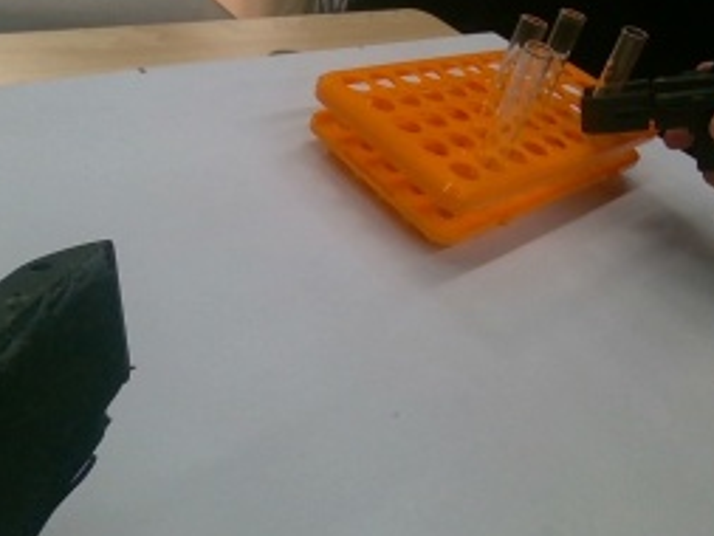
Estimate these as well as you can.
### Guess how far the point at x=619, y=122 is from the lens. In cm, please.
37.1

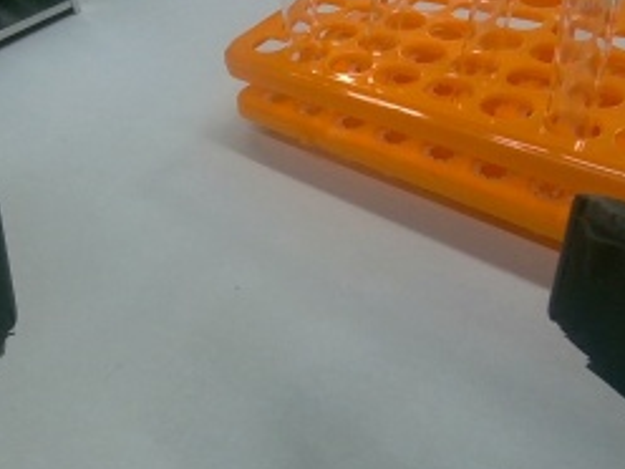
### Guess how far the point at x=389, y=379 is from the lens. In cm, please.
18.7

